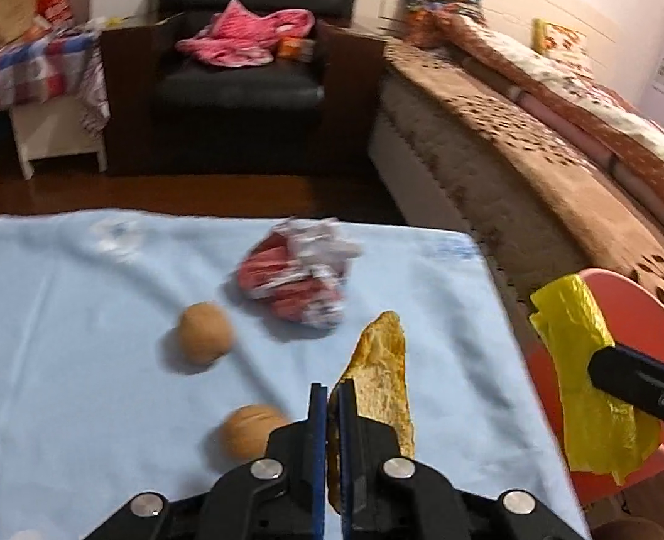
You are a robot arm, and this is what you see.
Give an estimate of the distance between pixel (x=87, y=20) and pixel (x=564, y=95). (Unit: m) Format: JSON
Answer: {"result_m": 1.952}
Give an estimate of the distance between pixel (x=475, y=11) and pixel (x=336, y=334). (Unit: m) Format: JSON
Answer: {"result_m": 1.766}
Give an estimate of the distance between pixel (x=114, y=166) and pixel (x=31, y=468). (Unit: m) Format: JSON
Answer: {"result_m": 1.285}
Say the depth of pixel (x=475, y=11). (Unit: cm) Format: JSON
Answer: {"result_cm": 137.2}
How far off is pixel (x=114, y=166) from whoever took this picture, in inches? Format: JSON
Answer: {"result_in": 46.5}
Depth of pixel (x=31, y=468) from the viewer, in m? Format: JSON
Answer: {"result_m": 0.151}
